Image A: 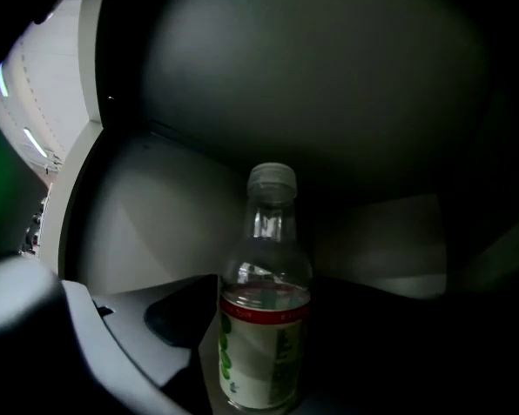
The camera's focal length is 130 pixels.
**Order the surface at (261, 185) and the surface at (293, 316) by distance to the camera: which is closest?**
surface at (293, 316)

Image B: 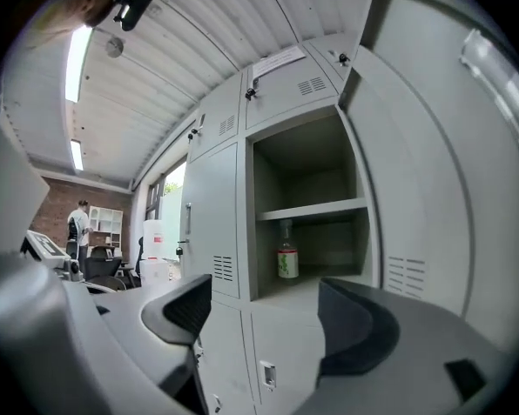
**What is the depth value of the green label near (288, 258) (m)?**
0.357

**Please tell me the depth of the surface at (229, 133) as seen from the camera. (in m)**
0.387

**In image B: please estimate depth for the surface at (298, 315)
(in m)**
0.198

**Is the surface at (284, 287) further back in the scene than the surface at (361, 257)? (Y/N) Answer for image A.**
N.

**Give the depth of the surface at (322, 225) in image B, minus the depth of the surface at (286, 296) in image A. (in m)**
0.498

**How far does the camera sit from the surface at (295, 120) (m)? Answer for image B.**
0.283

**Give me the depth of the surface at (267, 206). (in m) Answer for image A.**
0.087

